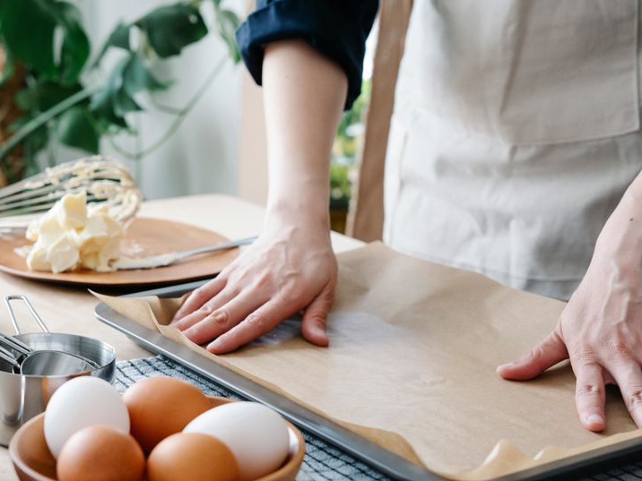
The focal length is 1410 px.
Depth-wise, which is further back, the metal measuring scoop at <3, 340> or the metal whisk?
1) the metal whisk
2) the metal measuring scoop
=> 1) the metal whisk
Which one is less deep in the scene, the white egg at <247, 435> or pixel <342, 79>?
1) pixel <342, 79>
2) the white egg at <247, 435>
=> 2) the white egg at <247, 435>
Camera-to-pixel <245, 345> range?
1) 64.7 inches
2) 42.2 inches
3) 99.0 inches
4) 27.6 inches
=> 2) 42.2 inches
